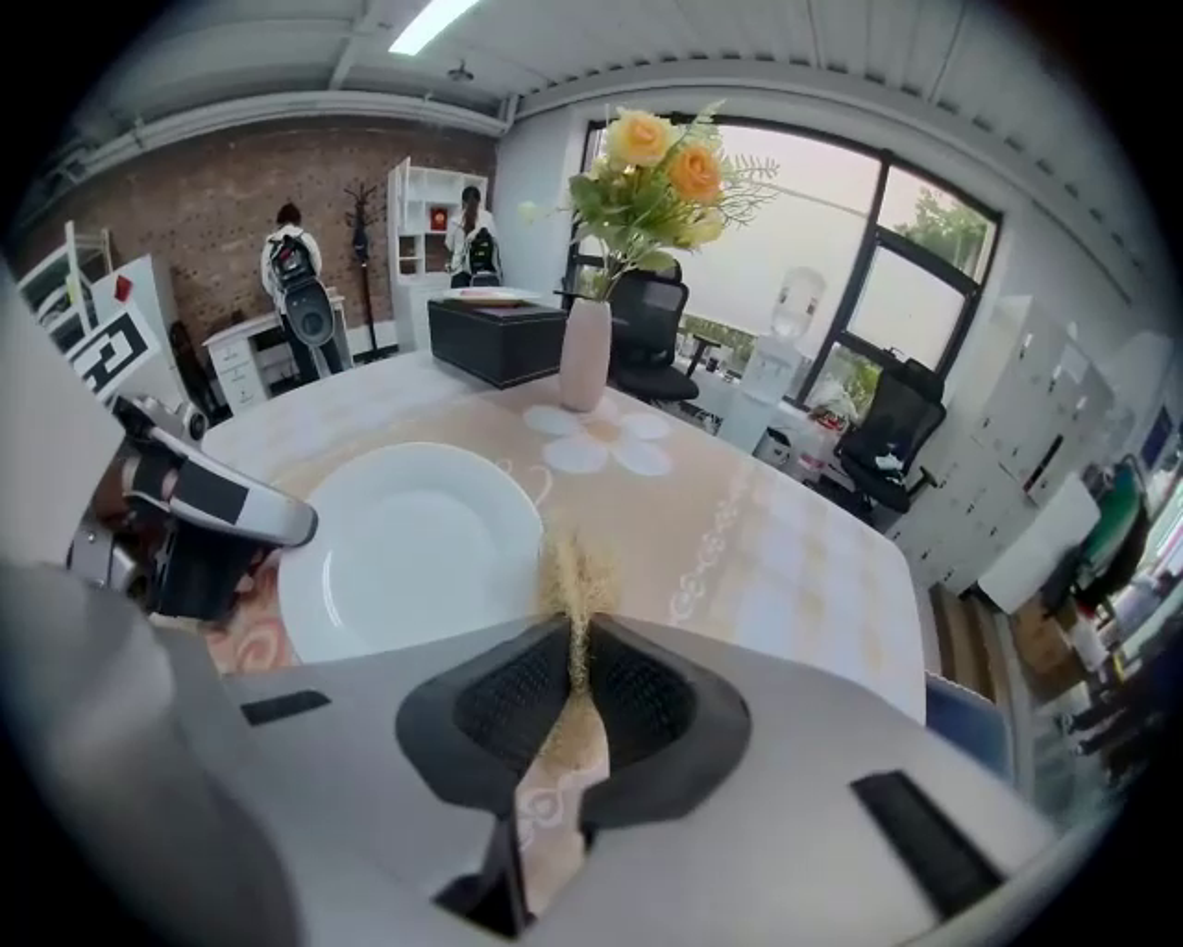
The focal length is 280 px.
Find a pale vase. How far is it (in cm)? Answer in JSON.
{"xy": [588, 324], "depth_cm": 27.4}
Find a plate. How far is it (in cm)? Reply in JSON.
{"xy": [420, 550], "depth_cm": 14.8}
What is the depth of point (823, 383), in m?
1.726
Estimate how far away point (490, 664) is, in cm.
6.5
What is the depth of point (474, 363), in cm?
36.5
